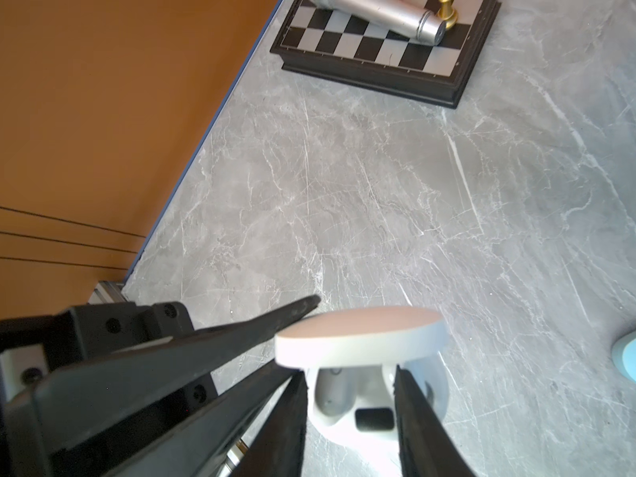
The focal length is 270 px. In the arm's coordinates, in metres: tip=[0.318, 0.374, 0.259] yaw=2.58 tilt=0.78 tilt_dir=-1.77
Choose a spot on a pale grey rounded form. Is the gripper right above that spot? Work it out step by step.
Pale grey rounded form: at (330, 392)
Spot straight below the gripper: (360, 380)
Error right in the image ≈ -0.012 m
Error up in the image ≈ -0.004 m
Image right, in the arm's axes = (cos(yaw), sin(yaw)) = (cos(2.58), sin(2.58)) = (-0.846, 0.533)
Image up, in the arm's axes = (-sin(yaw), cos(yaw)) = (-0.533, -0.846)
Move = error right × image right + error up × image up = -0.012 × (-0.846, 0.533) + (-0.004) × (-0.533, -0.846) = (0.012, -0.003) m
Target = tip + move = (0.318, 0.374) + (0.012, -0.003) = (0.330, 0.371) m
Length of the move = √(0.012² + (-0.003)²) = 0.012 m
Lined up (within 0.02 m)? 0.012 < 0.02, so yes
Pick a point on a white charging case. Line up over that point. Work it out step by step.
White charging case: at (375, 406)
Spot straight below the gripper: (360, 380)
Error right in the image ≈ 0.004 m
Error up in the image ≈ -0.009 m
Image right, in the arm's axes = (cos(yaw), sin(yaw)) = (cos(2.58), sin(2.58)) = (-0.846, 0.533)
Image up, in the arm's axes = (-sin(yaw), cos(yaw)) = (-0.533, -0.846)
Move = error right × image right + error up × image up = 0.004 × (-0.846, 0.533) + (-0.009) × (-0.533, -0.846) = (0.001, 0.010) m
Target = tip + move = (0.318, 0.374) + (0.001, 0.010) = (0.319, 0.384) m
Length of the move = √(0.001² + 0.010²) = 0.010 m
Lined up already (within 0.02 m)? 0.010 < 0.02, so yes
